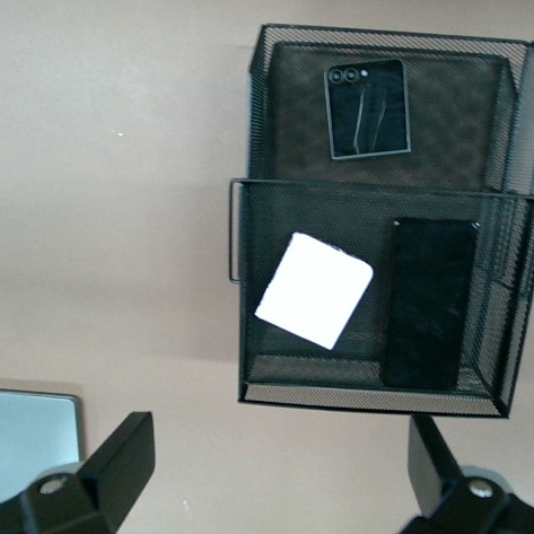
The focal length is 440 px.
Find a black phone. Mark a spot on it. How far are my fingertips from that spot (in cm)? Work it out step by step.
Where the fingertips would meet: pixel (285, 426), depth ≈ 16.4 cm
Black phone: pixel (432, 251), depth ≈ 36.8 cm
Forward = object depth − fingertip depth = 36.8 − 16.4 = 20.4 cm
Right of the fingertips ≈ 11.1 cm
Down from the fingertips ≈ -7.3 cm
Distance = √(forward² + right² + down²) = √(20.4² + 11.1² + (-7.3)²) = 24.3 cm
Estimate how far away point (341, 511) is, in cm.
60.5
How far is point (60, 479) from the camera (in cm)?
11.0
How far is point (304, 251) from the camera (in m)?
0.368
